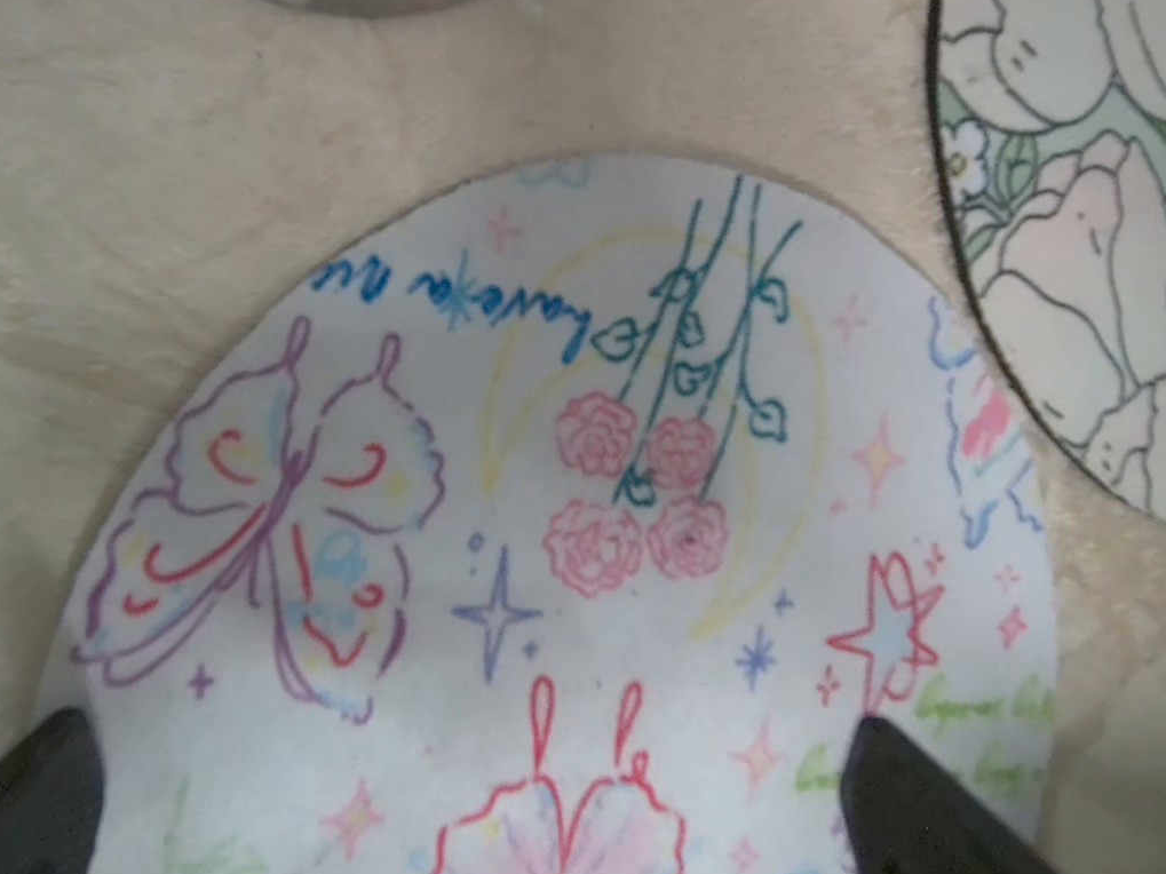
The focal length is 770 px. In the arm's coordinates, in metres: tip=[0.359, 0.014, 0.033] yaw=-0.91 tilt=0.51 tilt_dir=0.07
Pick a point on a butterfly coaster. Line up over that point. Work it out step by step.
Butterfly coaster: pixel (557, 584)
Going straight down, the gripper lands at: (463, 700)
Error right in the image ~ 0.014 m
Error up in the image ~ 0.015 m
Image right, in the arm's axes = (cos(yaw), sin(yaw)) = (cos(-0.91), sin(-0.91)) = (0.614, -0.790)
Image up, in the arm's axes = (-sin(yaw), cos(yaw)) = (0.790, 0.614)
Move = error right * image right + error up * image up = 0.014 * (0.614, -0.790) + 0.015 * (0.790, 0.614) = (0.020, -0.002) m
New position = tip + move = (0.359, 0.014) + (0.020, -0.002) = (0.379, 0.012) m
Distance to move = sqrt(0.020**2 + (-0.002)**2) = 0.02010 m
Already lined up (within 0.02 m)? 0.02010 >= 0.02, so no
